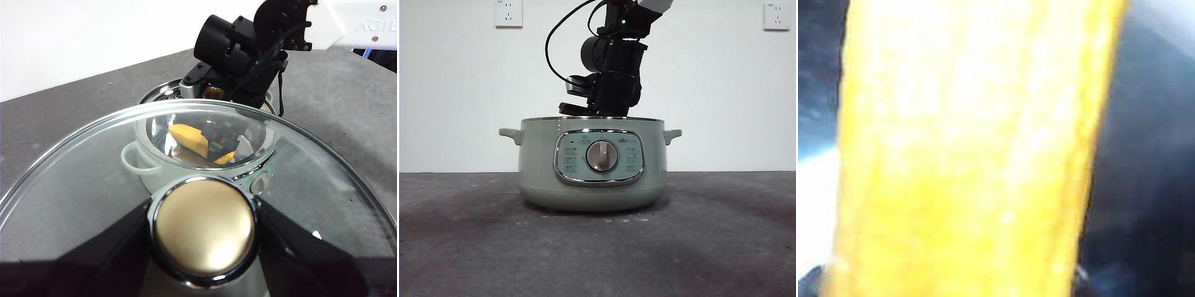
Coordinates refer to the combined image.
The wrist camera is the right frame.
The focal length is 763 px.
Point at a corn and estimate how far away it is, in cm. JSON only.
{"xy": [975, 121], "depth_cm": 10.3}
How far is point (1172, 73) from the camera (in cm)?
16.8
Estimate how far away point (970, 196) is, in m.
0.103
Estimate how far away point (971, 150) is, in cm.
10.3
